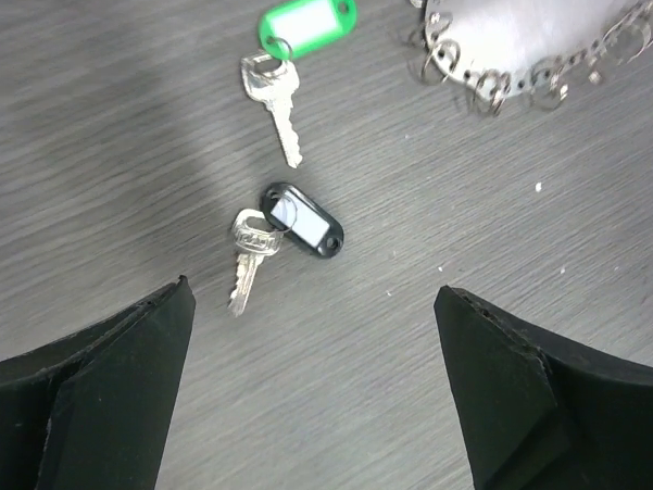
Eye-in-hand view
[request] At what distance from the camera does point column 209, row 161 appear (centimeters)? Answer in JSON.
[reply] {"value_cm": 19.3}
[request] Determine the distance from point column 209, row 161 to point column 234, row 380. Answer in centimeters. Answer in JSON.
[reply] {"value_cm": 11.1}
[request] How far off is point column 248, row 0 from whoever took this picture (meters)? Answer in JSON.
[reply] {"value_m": 0.185}
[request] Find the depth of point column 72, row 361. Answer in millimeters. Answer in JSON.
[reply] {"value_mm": 85}
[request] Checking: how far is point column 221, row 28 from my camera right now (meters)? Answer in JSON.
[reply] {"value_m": 0.184}
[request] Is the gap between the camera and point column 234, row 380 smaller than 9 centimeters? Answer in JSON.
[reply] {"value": false}
